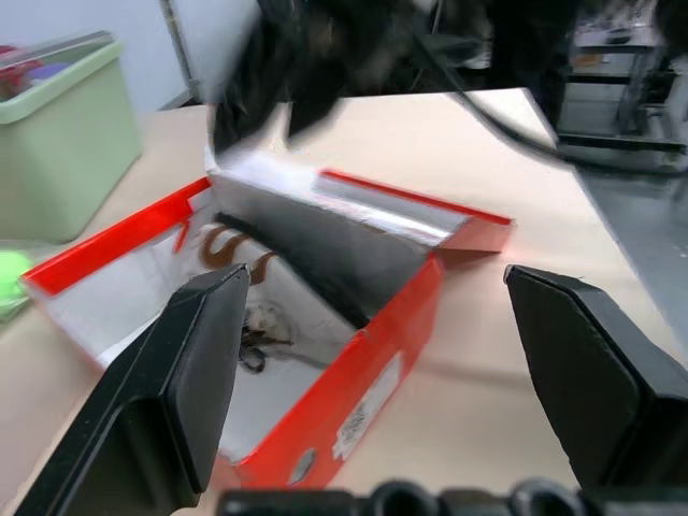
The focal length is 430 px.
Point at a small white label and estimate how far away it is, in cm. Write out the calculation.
Position in the image: (352, 430)
Endpoints: (333, 456), (401, 359)
Span in pixels = √((401 − 333)² + (456 − 359)²) = 118 px
Real span ≈ 6.3 cm
Distance = focal length × real span ÷ span in pixels = 430 × 6.3 ÷ 118 = 23.0 cm
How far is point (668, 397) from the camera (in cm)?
5.8
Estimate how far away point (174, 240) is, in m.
0.320
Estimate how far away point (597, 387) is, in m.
0.068
